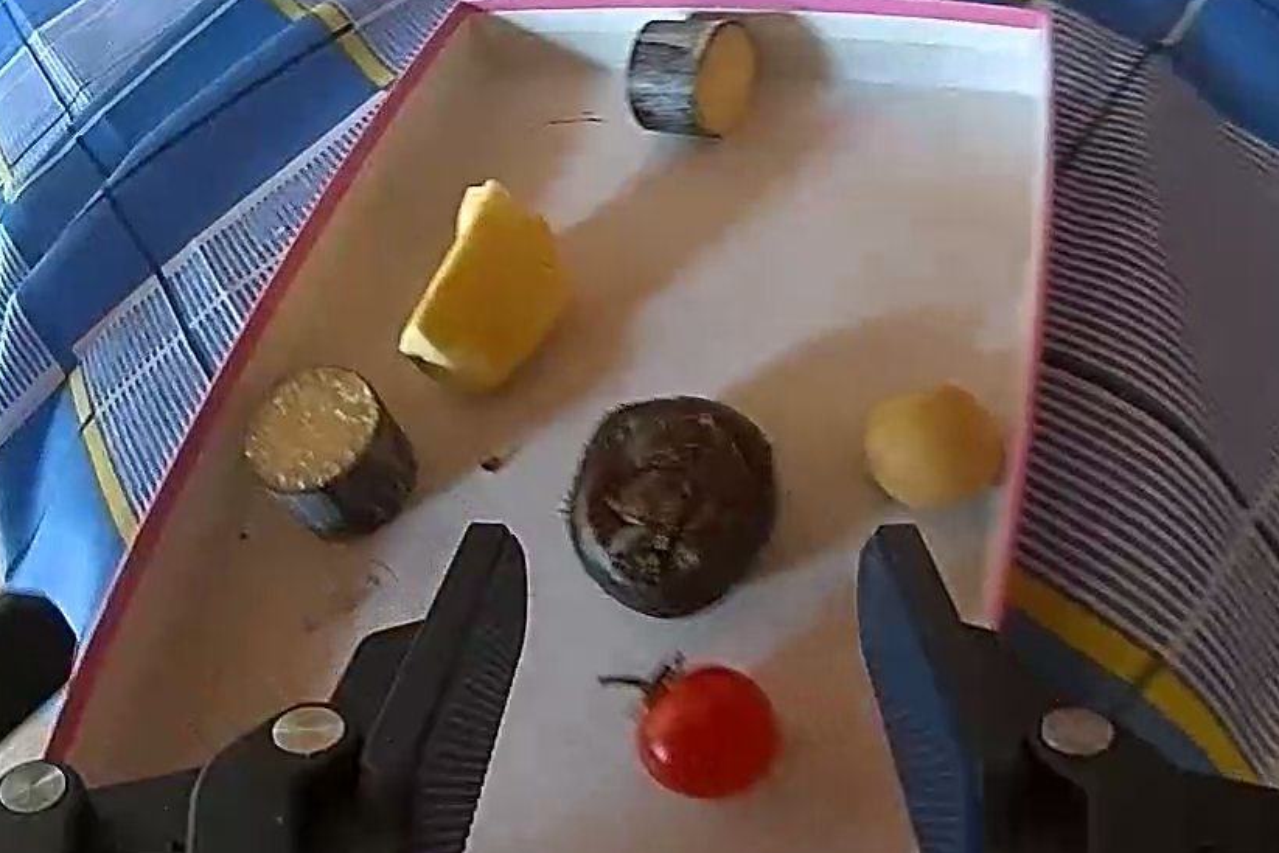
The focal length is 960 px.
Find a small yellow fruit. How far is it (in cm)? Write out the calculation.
Location: (930, 445)
Endpoints: (920, 390), (948, 503)
Apparent span = √((948 - 920)² + (503 - 390)²) = 116 px
Physical span ≈ 2.3 cm
Distance from the camera = focal length × physical span / apparent span = 960 × 2.3 / 116 = 19.0 cm
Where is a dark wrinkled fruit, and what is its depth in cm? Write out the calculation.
Location: (672, 508)
Endpoints: (622, 601), (721, 404)
Apparent span = √((721 - 622)² + (601 - 404)²) = 220 px
Physical span ≈ 4.4 cm
Distance from the camera = focal length × physical span / apparent span = 960 × 4.4 / 220 = 19.2 cm
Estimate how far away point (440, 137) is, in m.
0.288
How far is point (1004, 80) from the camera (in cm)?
24.9
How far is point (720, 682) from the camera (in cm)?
16.0
